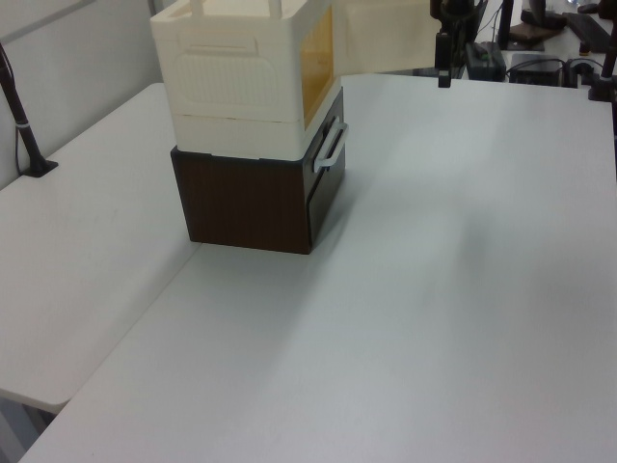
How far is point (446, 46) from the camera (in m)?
0.99
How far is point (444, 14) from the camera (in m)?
0.99
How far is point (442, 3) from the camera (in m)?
0.99
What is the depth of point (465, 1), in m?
0.98
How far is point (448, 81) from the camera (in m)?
1.05
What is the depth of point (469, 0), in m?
0.98
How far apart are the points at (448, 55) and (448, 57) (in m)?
0.003
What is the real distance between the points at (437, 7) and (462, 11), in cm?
4.2
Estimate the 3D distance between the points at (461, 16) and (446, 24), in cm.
2.6
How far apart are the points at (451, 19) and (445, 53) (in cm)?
5.7
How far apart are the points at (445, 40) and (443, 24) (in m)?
0.04
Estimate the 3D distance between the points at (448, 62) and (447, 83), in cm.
5.3
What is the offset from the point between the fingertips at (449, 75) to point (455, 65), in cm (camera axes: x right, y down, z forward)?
1.8, -2.8, 2.8
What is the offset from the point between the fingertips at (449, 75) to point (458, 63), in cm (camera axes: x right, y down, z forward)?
2.2, -3.0, 2.3
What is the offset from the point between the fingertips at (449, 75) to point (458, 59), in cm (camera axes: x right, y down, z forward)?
2.1, -3.6, 1.9
